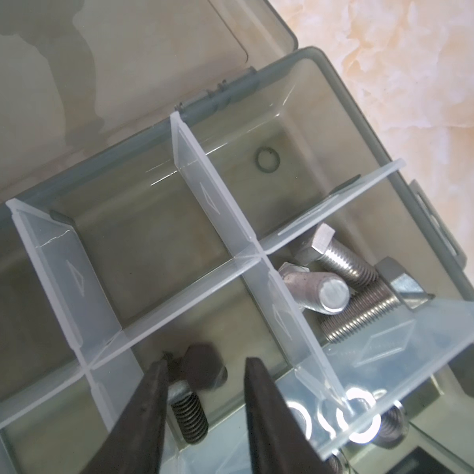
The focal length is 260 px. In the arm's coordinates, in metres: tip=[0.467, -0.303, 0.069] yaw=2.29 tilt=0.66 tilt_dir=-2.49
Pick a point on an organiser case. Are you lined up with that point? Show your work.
Organiser case: pixel (349, 123)
Spot straight below the gripper: (195, 350)
Error right in the image: about 0.072 m
Error up in the image: about 0.100 m
Image right, in the arm's axes = (cos(yaw), sin(yaw)) = (cos(2.29), sin(2.29)) = (-0.659, 0.752)
Image up, in the arm's axes = (-sin(yaw), cos(yaw)) = (-0.752, -0.659)
Move = error right * image right + error up * image up = 0.072 * (-0.659, 0.752) + 0.100 * (-0.752, -0.659) = (-0.123, -0.012) m
Target = tip + move = (0.467, -0.303) + (-0.123, -0.012) = (0.344, -0.315) m
Distance to move = sqrt((-0.123)^2 + (-0.012)^2) = 0.124 m
Lined up (within 0.02 m)? 0.124 >= 0.02, so no
